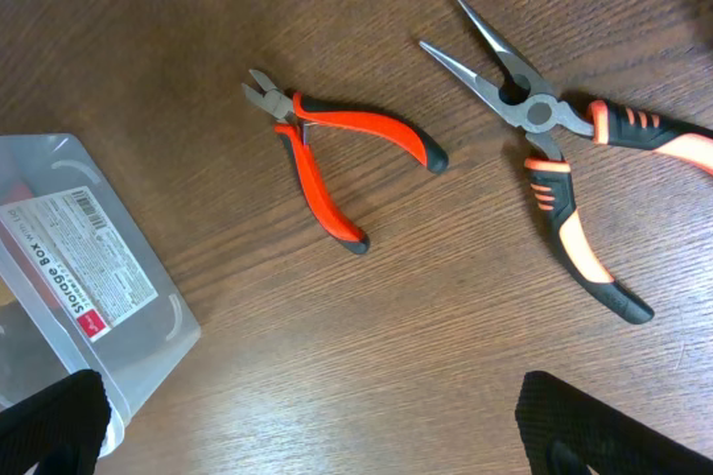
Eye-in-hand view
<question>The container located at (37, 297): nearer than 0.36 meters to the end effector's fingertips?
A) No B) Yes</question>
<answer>B</answer>
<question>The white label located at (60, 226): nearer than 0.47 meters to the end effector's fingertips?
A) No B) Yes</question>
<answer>B</answer>
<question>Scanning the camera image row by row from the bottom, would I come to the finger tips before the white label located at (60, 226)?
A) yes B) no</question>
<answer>A</answer>
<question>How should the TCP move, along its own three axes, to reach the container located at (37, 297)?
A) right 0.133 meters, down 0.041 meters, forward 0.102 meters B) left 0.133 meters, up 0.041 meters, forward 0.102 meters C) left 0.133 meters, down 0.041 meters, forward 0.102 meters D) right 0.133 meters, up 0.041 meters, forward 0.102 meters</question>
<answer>C</answer>
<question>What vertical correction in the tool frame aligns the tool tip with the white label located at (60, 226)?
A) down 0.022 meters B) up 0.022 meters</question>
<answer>A</answer>
